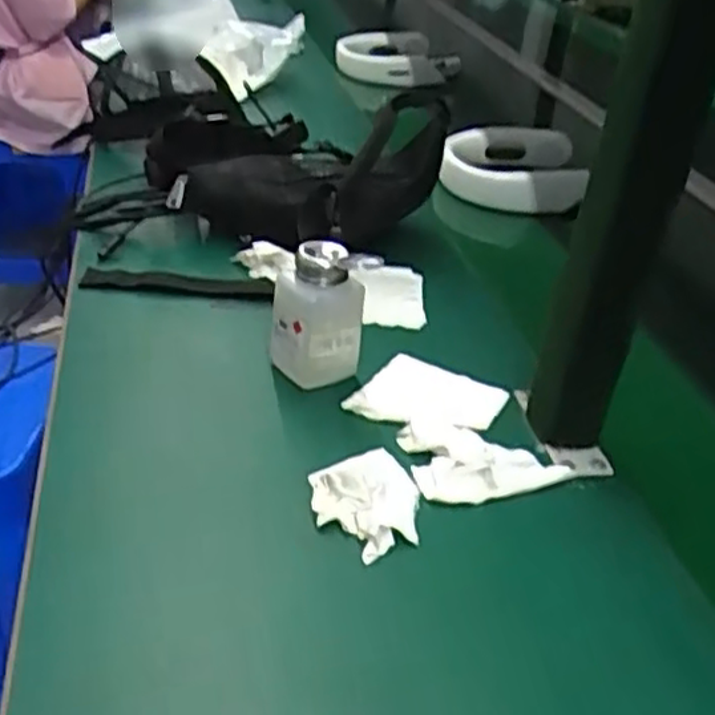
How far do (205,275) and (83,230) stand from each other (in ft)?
0.529

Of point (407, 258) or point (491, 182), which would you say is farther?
point (491, 182)

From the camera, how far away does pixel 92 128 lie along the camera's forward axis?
1.120 metres

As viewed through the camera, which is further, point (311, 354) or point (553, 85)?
point (553, 85)

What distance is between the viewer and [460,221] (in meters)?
1.055

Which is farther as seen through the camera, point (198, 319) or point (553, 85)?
point (553, 85)

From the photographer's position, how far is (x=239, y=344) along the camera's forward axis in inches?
26.93

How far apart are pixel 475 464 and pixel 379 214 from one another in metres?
0.356

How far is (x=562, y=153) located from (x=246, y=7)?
1382 millimetres

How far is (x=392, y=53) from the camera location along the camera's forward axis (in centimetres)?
157.0

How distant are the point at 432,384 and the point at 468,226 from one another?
0.440 meters

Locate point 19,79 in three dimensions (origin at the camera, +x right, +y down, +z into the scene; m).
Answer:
(-0.734, -0.604, 1.825)

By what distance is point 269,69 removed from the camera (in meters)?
1.432

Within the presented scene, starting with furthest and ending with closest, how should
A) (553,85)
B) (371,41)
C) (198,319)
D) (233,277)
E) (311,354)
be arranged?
(553,85) → (371,41) → (233,277) → (198,319) → (311,354)

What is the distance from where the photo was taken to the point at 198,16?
55.17 inches

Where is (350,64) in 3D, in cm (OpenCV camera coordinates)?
(-1.3, -53.8, 155.9)

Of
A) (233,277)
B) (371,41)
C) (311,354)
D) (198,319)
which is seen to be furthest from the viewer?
(371,41)

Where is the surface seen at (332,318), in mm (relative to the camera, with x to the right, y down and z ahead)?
(-18, -29, 623)

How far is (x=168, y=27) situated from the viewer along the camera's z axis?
140.8 centimetres

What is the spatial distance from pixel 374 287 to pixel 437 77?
910 millimetres

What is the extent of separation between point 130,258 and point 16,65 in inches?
49.17

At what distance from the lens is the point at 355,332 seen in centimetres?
64.5

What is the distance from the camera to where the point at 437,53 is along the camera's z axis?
1579mm
